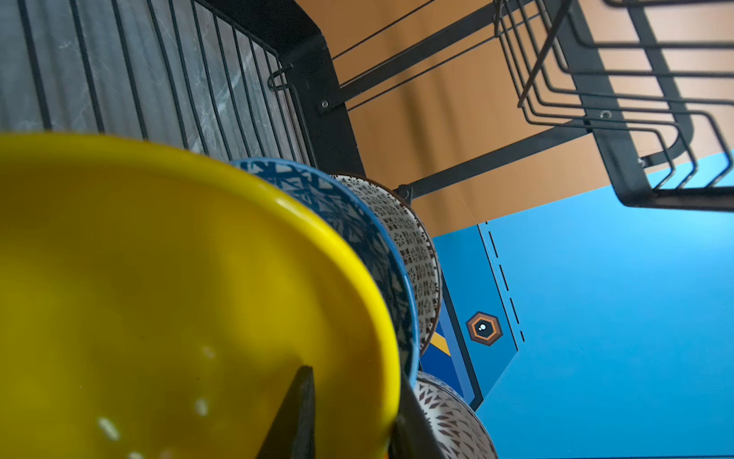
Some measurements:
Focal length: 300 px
Taking point <24, 18> as the closer one, how much farther is point <539, 181>? (Unit: mm) Digits only. 258
Which one is closer up, point <683, 418> or point <46, 16>? point <46, 16>
Distance from camera: which is greater, point <410, 217> or point <297, 92>? point <297, 92>
How far from the camera would you say point <607, 153> is? (Unit: mm) Digits only. 198
How far would I have to move to get from point <607, 153> to point <46, 16> in a straight line? (Unit: mm) Digits only. 316
Using depth, how far is point <297, 92> from point <410, 217>? (Unit: mm) Digits only. 197
